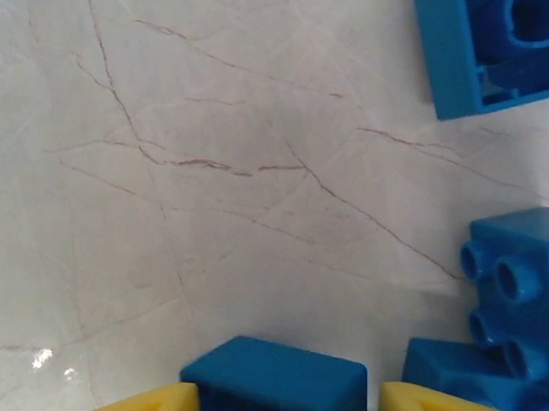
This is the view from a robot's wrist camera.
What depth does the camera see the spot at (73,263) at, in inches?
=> 4.2 in
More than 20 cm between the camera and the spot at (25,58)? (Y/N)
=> N
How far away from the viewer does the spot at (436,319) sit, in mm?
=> 114 mm
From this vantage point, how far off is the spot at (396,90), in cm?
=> 10.8 cm
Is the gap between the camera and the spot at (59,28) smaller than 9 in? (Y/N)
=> Y
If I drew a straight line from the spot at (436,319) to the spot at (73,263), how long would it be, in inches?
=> 3.4 in
